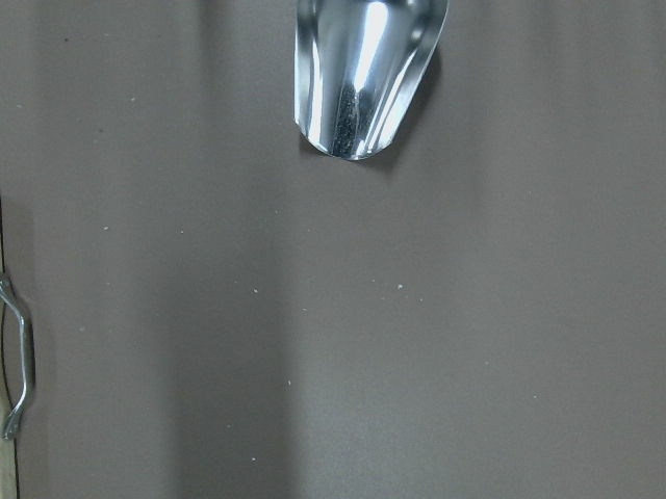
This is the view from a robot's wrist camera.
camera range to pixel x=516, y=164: 34.0 cm
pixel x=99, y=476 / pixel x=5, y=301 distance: 14.3 cm
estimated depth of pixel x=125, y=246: 34.9 cm
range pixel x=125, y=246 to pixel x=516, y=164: 28.7 cm
